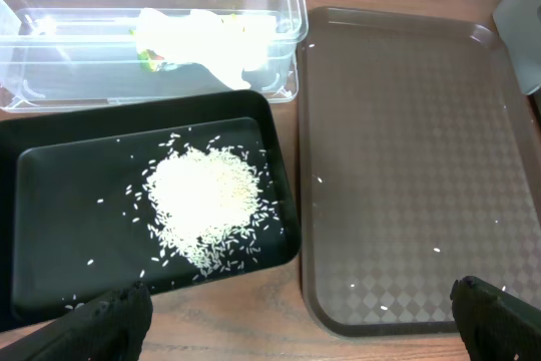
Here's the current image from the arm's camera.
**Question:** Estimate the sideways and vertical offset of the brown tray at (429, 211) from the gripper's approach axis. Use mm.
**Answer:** The sideways and vertical offset from the gripper's axis to the brown tray at (429, 211) is 148mm to the right and 120mm down.

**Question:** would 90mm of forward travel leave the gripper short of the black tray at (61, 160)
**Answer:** Yes

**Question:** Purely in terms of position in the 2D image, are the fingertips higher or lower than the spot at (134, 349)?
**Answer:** The fingertips are higher in the 2D image.

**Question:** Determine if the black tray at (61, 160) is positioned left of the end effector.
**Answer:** Yes

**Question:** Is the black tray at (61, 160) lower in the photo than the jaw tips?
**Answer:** No.

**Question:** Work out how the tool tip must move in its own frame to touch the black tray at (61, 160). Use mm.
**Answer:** Using the gripper's own axes, the move from the fingertips to the black tray at (61, 160) is 244mm to the left, 55mm down and 236mm forward.

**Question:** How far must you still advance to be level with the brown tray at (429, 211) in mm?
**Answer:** Looks like 244mm.

